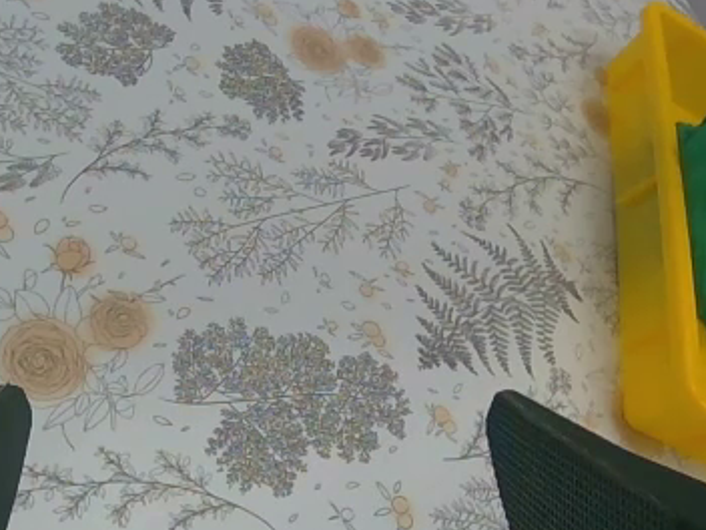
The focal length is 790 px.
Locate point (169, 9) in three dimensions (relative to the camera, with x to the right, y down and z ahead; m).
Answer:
(-0.111, -0.154, 0.472)

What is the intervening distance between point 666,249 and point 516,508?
0.418 m

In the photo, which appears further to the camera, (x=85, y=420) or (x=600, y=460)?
(x=85, y=420)

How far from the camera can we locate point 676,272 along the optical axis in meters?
0.499

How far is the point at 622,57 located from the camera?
0.674 meters

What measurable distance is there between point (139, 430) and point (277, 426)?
0.069 metres

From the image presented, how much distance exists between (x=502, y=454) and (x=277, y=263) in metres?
0.288

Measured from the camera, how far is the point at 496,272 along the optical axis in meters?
0.508

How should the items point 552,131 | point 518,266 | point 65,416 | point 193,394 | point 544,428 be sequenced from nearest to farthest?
point 544,428 < point 65,416 < point 193,394 < point 518,266 < point 552,131

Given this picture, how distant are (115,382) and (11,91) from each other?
16.2cm

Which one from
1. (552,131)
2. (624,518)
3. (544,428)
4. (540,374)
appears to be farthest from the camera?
(552,131)

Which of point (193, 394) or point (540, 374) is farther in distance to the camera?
point (540, 374)

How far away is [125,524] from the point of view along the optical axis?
31.3 cm

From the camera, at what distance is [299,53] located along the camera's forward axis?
513 millimetres

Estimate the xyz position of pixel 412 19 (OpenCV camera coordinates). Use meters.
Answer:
(0.042, -0.179, 0.594)

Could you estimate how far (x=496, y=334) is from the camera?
0.482 metres

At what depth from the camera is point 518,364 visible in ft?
1.574

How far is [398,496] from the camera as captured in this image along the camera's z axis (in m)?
0.390

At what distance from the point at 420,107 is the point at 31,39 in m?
0.258

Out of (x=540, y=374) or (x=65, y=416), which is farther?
(x=540, y=374)

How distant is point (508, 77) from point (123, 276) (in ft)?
1.215

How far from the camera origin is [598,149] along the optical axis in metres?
0.639

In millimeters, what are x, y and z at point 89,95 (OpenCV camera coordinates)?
(-140, -90, 410)
